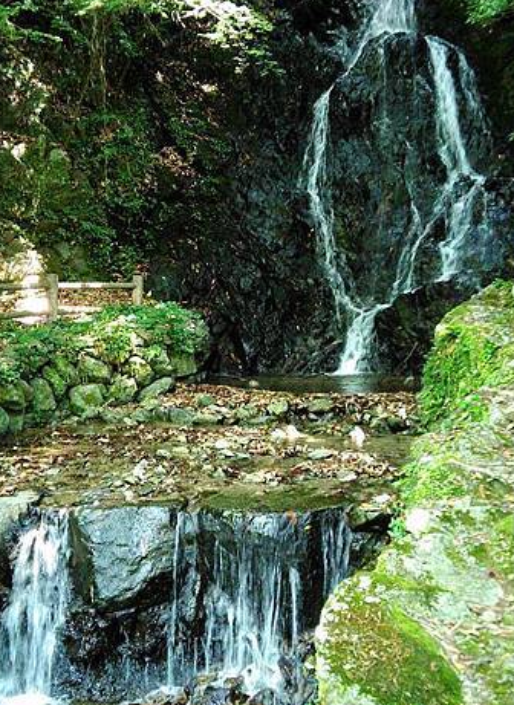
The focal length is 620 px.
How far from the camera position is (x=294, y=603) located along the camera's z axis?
19.5 ft

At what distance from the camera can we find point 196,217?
49.4ft

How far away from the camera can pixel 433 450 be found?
4.61 metres

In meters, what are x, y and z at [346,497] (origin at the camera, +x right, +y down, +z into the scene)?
(0.92, 1.50, 6.40)

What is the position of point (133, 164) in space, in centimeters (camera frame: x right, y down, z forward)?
(-291, -445, 1465)

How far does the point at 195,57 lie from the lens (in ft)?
51.1

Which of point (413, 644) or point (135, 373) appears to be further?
point (135, 373)

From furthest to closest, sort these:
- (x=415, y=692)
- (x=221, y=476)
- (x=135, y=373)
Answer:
(x=135, y=373) → (x=221, y=476) → (x=415, y=692)

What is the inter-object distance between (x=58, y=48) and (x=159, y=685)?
13556mm

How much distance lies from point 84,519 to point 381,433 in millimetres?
4437

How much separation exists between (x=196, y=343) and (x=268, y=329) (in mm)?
3315

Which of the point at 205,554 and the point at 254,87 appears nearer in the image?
the point at 205,554

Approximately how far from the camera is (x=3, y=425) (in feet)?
27.7

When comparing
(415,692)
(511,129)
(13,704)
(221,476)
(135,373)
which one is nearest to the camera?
(415,692)

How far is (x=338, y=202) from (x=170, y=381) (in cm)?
705

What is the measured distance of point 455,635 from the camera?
2.55m

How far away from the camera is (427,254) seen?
14186 millimetres

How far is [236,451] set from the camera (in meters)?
7.91

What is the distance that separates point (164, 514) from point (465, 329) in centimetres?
376

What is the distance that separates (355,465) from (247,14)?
409 inches

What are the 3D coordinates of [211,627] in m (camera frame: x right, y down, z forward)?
(-0.43, 2.64, 5.94)

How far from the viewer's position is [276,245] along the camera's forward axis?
15.2 meters

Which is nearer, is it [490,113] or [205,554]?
[205,554]
